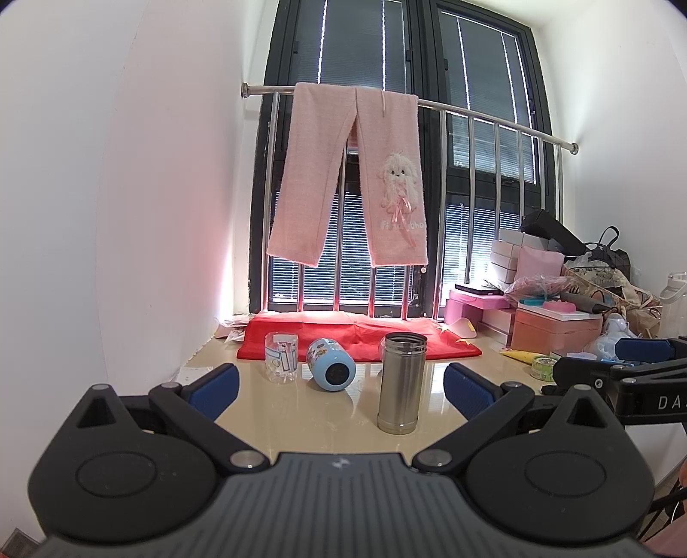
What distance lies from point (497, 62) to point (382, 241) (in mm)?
1279

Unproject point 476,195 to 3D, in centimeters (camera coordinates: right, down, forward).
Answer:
(56.7, -38.4, 123.1)

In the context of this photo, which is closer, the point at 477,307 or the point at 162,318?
the point at 162,318

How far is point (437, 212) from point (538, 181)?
0.607 m

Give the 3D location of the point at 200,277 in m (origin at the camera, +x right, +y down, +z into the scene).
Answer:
(-0.382, -0.027, 0.808)

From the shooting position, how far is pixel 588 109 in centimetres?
105.7

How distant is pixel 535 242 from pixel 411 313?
590 mm

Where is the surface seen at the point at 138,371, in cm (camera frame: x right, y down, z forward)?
(-33.8, 14.0, 44.3)

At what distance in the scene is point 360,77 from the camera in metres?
1.212

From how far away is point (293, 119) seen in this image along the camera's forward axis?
1.023 metres

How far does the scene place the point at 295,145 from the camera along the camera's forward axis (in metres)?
1.034

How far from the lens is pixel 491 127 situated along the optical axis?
120.5 centimetres

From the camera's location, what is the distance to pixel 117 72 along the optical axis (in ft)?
0.901

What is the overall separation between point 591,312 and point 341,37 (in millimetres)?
1499

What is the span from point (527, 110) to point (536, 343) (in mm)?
1312

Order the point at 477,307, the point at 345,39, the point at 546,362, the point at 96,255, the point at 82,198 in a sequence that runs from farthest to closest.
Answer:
the point at 345,39 → the point at 477,307 → the point at 546,362 → the point at 96,255 → the point at 82,198

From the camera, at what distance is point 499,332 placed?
971mm

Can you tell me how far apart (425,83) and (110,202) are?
4.533 feet

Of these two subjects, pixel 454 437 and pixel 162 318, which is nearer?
pixel 454 437

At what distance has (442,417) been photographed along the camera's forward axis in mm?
503

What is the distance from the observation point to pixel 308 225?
1051 mm

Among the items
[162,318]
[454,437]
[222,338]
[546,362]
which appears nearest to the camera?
[454,437]

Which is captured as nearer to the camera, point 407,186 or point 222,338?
point 222,338
